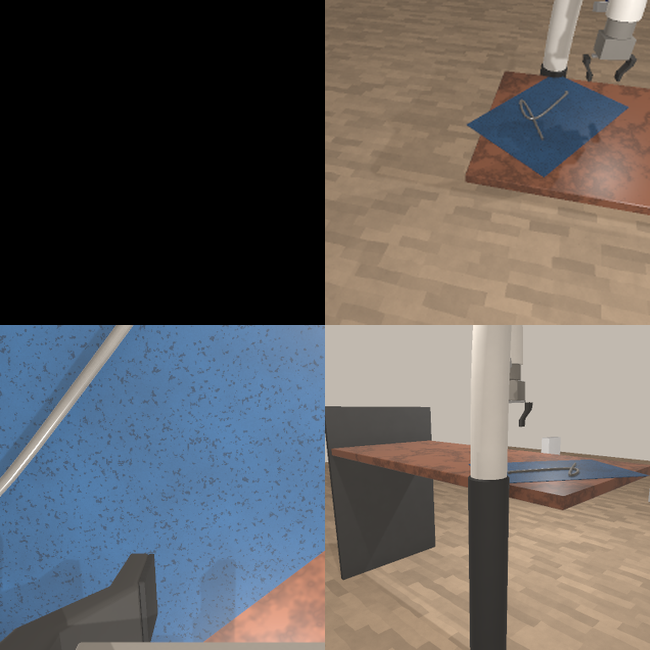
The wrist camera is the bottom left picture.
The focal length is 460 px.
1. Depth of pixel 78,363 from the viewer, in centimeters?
25.7 centimeters.
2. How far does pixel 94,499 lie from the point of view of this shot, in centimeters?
27.9 centimeters.
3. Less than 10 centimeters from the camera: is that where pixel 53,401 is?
No.
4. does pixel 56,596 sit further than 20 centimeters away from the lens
Yes.
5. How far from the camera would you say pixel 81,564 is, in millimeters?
293 millimeters.
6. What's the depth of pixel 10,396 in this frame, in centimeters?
26.8 centimeters.
